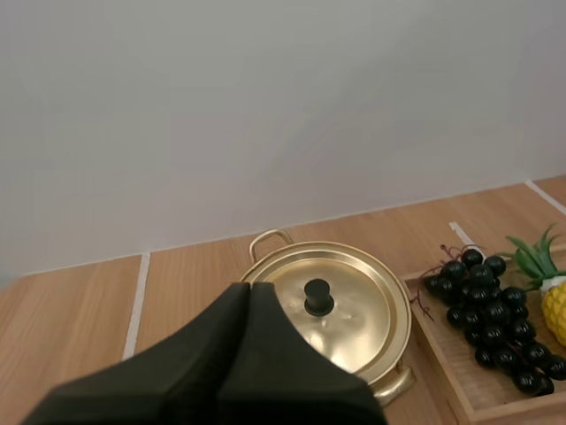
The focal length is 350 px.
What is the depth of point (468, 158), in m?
0.511
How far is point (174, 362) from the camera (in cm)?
6.4
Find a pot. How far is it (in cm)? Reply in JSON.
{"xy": [345, 301], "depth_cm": 32.7}
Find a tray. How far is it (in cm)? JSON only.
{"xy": [482, 396], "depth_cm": 31.2}
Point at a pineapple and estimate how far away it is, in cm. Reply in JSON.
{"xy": [533, 260], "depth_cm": 36.7}
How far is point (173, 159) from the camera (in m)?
0.427
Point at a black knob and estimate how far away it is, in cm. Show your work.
Pixel: (319, 303)
Opposite edges: (319, 279), (319, 315)
Apparent span = 315 − 279 = 36 px
Physical span ≈ 3.3 cm
Distance from the camera = focal length × physical span / apparent span = 350 × 3.3 / 36 = 32.1 cm
